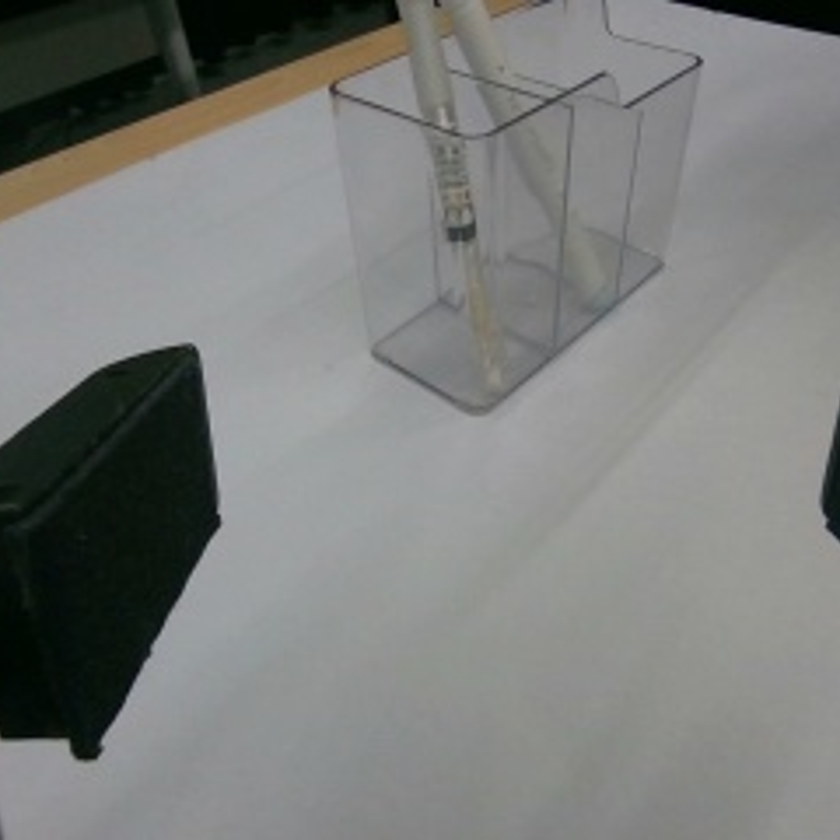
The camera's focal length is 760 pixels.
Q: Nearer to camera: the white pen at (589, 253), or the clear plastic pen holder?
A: The clear plastic pen holder
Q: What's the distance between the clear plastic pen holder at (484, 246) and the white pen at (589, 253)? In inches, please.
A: 2.5 inches
